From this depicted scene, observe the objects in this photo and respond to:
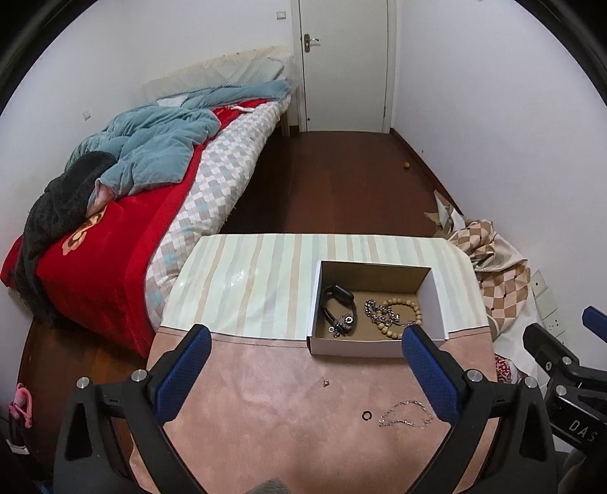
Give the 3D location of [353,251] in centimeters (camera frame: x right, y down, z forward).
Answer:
(9.2, -1.3, 43.9)

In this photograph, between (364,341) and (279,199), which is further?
(279,199)

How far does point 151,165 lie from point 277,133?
185.1 cm

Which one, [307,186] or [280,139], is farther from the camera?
[280,139]

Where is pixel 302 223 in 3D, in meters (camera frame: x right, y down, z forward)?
(-0.013, -0.176, 1.182)

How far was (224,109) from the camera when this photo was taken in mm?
1206

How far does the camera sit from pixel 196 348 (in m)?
0.091

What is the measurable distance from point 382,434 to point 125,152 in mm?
1179

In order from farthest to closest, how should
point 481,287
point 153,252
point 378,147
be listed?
point 378,147
point 481,287
point 153,252

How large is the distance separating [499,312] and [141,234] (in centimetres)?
103.4

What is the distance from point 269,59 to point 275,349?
7.058ft

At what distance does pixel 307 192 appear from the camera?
1361 mm

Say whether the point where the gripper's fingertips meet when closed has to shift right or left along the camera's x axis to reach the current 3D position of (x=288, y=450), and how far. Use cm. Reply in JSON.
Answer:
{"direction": "left", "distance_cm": 2.1}

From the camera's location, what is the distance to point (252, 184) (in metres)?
1.460

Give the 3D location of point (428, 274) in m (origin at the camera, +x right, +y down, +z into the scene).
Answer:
(0.191, 0.025, 0.326)

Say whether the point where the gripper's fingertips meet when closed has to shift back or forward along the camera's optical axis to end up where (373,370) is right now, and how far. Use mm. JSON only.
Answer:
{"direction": "forward", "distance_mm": 162}

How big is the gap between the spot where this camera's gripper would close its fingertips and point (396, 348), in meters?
0.198

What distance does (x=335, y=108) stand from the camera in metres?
1.917

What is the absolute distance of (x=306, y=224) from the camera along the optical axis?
117.6 centimetres

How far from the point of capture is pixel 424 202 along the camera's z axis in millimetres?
1281

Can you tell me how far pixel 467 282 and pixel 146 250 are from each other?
0.639 meters

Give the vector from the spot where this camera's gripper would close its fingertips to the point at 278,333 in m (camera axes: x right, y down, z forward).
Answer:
(-0.040, 0.079, 0.208)

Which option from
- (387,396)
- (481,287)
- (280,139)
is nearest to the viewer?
(387,396)

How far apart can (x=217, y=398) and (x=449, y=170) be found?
154.3 cm

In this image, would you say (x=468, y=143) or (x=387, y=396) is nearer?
(x=387, y=396)

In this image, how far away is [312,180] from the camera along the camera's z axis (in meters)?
1.458

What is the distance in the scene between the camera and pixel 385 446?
0.711ft
